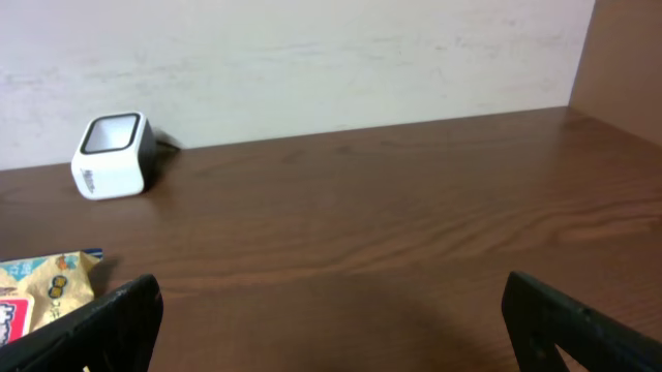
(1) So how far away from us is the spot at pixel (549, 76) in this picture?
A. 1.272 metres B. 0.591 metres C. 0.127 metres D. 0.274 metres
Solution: B.
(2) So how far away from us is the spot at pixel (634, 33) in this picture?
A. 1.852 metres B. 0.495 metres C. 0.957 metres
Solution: B.
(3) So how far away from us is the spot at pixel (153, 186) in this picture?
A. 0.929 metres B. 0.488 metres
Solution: B.
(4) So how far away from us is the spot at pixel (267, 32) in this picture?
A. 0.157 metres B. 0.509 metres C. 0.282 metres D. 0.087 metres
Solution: B.
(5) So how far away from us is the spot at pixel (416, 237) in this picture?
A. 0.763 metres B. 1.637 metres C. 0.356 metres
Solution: C.
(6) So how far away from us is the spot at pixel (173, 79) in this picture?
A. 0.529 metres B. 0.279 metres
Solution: A.
